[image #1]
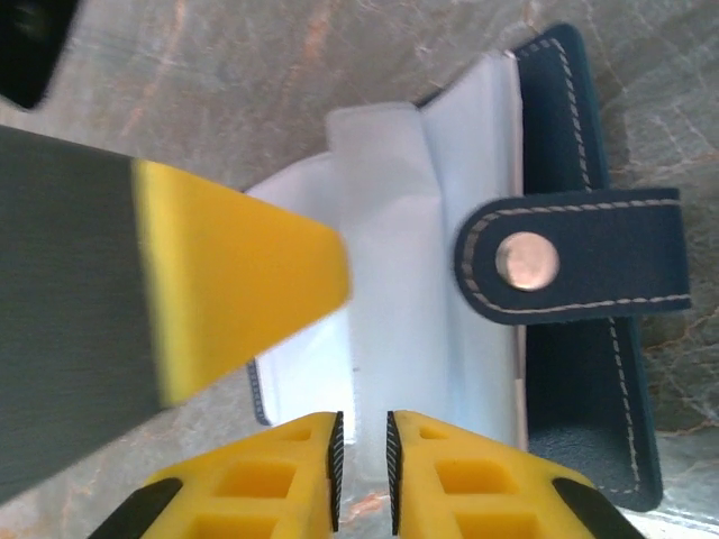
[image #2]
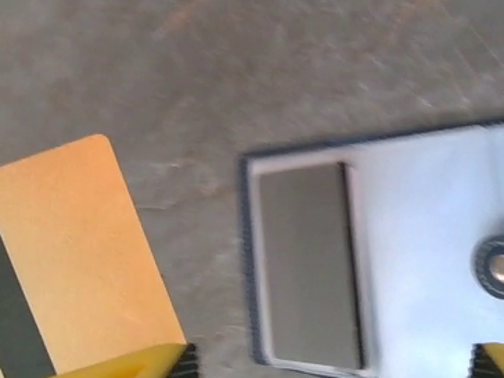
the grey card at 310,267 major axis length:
0.084 metres
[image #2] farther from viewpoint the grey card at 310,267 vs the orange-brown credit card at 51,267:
the grey card
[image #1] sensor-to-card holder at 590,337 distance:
0.098 metres
